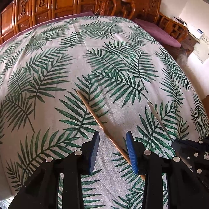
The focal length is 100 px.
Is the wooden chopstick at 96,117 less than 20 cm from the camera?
Yes.
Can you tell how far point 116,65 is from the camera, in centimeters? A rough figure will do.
20 cm.
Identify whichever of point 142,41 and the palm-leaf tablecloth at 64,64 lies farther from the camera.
Point 142,41.
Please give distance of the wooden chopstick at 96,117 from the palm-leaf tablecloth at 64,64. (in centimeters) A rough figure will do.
13 cm.
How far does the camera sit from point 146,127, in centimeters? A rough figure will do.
15 cm.
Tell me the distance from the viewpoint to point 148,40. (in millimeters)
290 mm.
